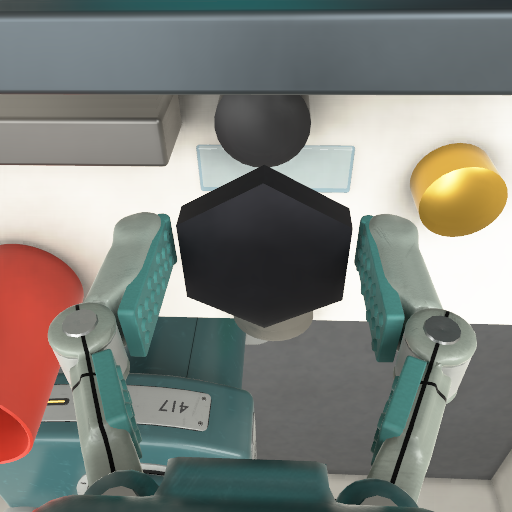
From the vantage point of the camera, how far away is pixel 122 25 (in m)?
0.11

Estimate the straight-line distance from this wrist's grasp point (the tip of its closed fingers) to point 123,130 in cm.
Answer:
8.6

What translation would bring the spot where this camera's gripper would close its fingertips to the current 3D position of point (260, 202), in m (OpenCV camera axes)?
(-0.001, -0.012, -0.013)

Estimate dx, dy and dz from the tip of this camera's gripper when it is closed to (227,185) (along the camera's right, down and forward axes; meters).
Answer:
(-0.009, -0.017, -0.005)

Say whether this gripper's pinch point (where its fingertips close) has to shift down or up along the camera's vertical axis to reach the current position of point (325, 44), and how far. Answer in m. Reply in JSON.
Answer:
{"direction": "up", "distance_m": 0.050}

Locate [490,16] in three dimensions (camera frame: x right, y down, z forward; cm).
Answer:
(5.2, -5.3, 10.8)

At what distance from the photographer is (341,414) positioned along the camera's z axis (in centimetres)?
193.3

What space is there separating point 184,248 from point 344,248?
0.04 m

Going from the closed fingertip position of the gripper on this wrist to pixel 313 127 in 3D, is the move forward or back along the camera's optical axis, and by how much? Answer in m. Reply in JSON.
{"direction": "forward", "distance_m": 0.088}

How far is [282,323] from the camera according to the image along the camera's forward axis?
268 mm

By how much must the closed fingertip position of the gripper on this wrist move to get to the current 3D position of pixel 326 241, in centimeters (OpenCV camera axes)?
(1.5, -0.4, -0.7)

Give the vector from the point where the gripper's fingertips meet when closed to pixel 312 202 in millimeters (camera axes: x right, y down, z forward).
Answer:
(11, -12, -8)

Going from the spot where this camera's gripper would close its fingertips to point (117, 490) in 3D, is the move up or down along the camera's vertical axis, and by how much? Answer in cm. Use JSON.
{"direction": "down", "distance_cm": 3.3}

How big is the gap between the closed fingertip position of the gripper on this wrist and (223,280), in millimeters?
12

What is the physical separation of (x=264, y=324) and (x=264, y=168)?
0.149 ft

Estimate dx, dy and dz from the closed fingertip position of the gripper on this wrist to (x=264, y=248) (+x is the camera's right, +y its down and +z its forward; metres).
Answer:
(0.000, -0.002, -0.006)

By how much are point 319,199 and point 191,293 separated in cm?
4.2

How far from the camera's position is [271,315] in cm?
13.1

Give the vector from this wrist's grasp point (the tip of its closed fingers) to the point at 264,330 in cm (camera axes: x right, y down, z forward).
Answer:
(0.3, 4.2, 15.2)

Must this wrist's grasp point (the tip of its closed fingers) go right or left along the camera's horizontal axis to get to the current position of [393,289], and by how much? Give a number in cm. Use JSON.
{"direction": "right", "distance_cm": 2.6}
